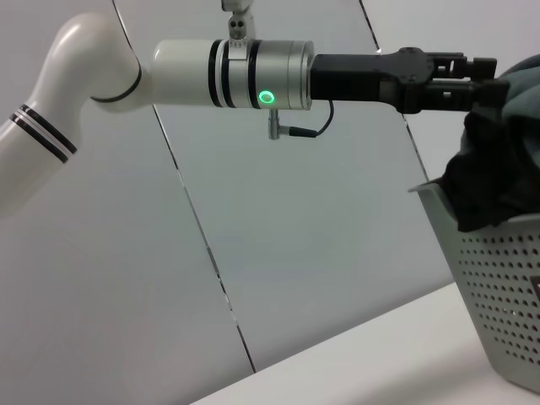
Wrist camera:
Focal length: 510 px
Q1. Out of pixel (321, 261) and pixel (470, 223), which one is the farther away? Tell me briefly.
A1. I'd go with pixel (321, 261).

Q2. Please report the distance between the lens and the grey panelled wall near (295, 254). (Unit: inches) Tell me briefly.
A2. About 31.6 inches from the camera.

